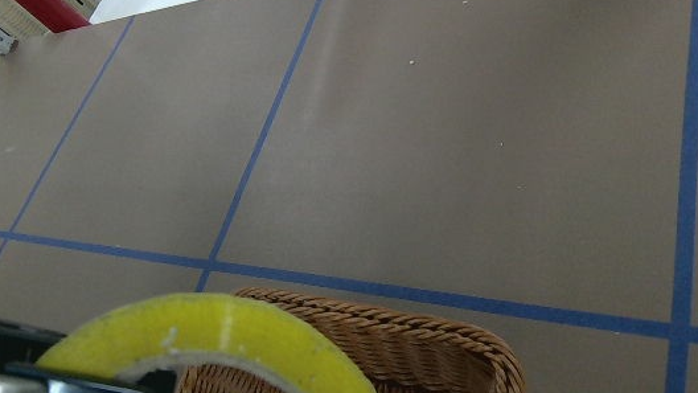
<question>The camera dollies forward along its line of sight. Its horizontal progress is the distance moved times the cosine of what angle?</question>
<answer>about 47 deg</answer>
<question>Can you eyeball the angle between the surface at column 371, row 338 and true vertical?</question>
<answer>about 21 deg</answer>
